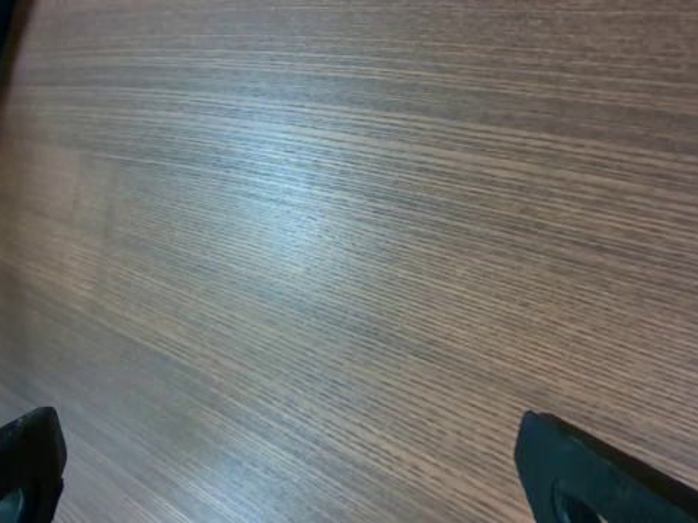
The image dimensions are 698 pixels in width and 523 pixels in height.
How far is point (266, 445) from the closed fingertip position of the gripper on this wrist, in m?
0.15

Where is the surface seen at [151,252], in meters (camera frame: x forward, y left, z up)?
(0.271, 0.118, 0.006)

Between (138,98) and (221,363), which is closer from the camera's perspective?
(221,363)

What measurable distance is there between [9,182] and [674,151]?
1.338 ft

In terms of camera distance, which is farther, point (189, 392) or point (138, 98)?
point (138, 98)

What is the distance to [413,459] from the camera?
20.2cm

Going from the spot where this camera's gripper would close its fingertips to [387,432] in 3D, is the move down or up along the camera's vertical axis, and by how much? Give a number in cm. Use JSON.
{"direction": "down", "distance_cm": 4.0}

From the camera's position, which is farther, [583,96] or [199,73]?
[199,73]

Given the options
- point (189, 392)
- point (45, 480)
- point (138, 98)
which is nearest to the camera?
point (45, 480)

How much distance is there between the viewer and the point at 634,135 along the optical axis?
7.00 inches

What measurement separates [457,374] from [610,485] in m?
0.12

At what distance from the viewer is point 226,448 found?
0.24 metres

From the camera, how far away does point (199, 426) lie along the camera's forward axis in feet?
0.82

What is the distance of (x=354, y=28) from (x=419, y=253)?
11.3 cm

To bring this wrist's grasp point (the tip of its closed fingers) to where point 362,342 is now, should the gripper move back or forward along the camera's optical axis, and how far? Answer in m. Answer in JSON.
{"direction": "forward", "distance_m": 0.120}

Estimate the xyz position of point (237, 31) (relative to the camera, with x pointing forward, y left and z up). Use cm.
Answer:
(25.3, 6.1, 12.7)

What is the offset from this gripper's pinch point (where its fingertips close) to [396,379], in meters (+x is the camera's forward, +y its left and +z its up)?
(0.113, -0.030, -0.017)

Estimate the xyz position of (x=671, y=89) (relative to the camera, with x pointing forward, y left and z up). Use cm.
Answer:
(17.4, -11.1, 6.0)

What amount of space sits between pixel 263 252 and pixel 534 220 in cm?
12.5

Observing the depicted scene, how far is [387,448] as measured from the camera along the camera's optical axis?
0.21 meters

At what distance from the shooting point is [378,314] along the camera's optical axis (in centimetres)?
21.2

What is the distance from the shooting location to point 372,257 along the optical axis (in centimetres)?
21.5

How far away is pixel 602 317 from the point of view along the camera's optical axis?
179mm

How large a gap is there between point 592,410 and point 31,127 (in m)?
0.39

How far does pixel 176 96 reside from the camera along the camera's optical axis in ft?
0.88

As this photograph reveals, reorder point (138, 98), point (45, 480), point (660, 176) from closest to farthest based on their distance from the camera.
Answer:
point (45, 480), point (660, 176), point (138, 98)

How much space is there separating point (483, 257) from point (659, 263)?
5.8 cm
